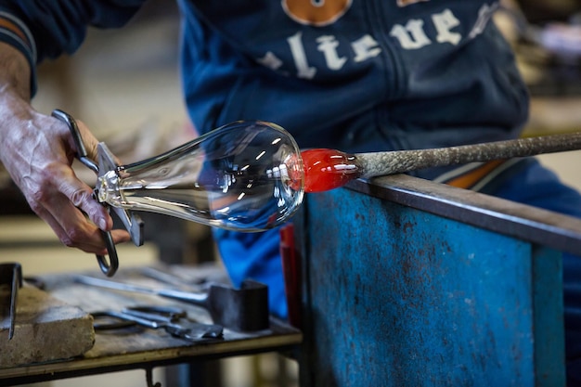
Q: Could you estimate how far the metal tool on table seen at (211, 300) is from the camera?
A: Estimated at 156cm.
Q: What's the z-distance of the metal scissors seen at (100, 171) from the camera?
A: 134cm from the camera.
Q: distance from camera to the transparent glass vessel?
A: That's 130cm.
Q: 200cm — is the molten red glass seen at (328, 169) closer than that to the camera?
A: Yes.
Q: More than 200cm between the camera and the spot at (482, 209)?
A: No.
Q: As seen in the photo, which lies farther from the camera: the spot at (389, 86) or the spot at (194, 174)?
A: I'd go with the spot at (389, 86).
Q: How far into the scene is the spot at (108, 329), counting from the camera?
A: Depth: 151cm.
Q: If you stretched a string from the molten red glass seen at (328, 169) straight to the metal tool on table seen at (211, 300), how long would it be?
A: roughly 34cm
